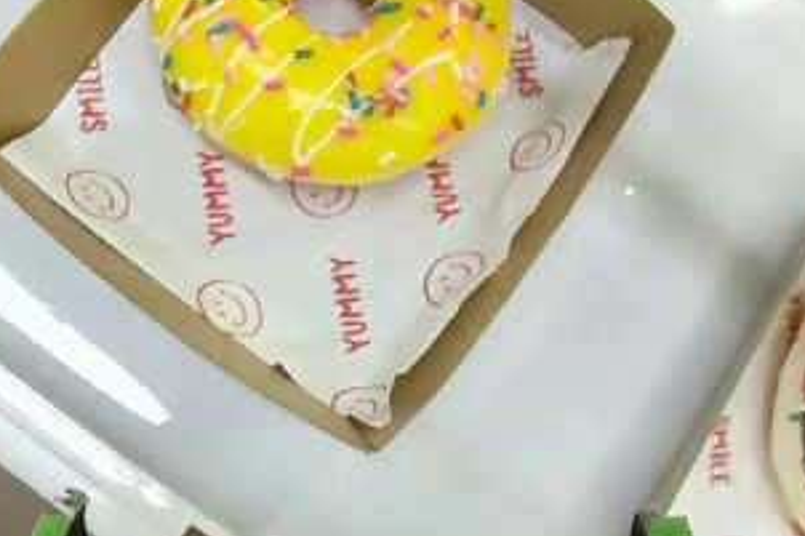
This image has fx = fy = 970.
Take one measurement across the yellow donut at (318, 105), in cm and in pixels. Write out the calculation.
Actual size ~ 9.0 cm
Edges: (153, 10), (507, 10)
Size in the image = 507 - 153 = 354 px
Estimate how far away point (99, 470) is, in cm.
21.9
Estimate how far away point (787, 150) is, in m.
0.275
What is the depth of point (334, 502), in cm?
23.7
